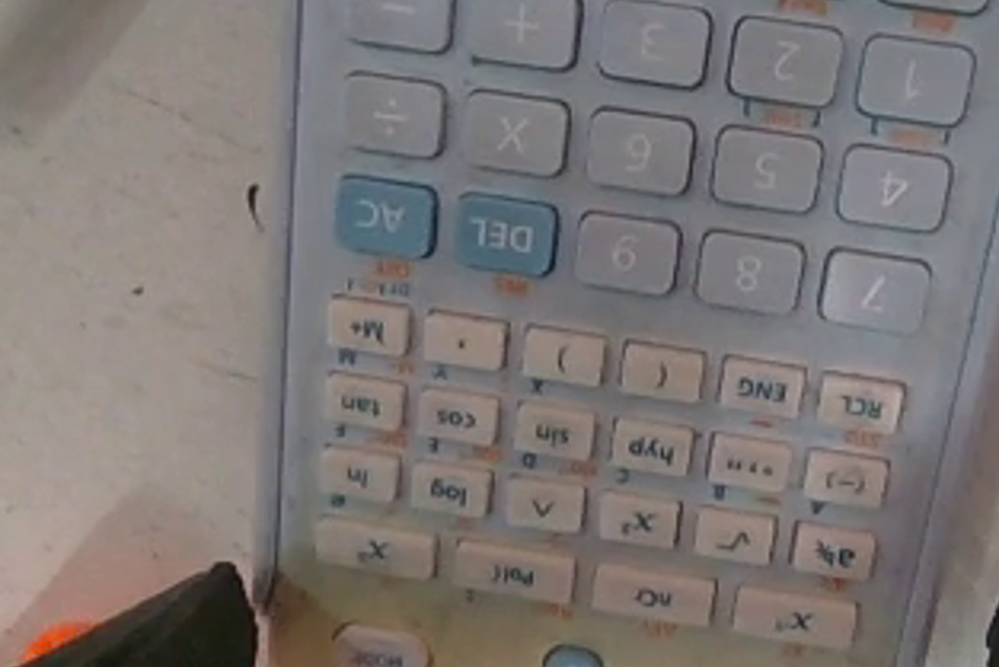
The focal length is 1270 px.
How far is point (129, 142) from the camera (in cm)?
15.2
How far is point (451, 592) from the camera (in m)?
0.134
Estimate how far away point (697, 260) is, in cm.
12.1
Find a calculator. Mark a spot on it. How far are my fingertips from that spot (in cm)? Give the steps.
Where the fingertips would meet: at (621, 611), depth ≈ 14.9 cm
Calculator: at (671, 81), depth ≈ 11.6 cm
Forward = object depth − fingertip depth = 11.6 − 14.9 = -3.3 cm
Right of the fingertips ≈ 0.5 cm
Down from the fingertips ≈ -5.2 cm
Straight-line distance = √(forward² + right² + down²) = √((-3.3)² + 0.5² + (-5.2)²) = 6.2 cm
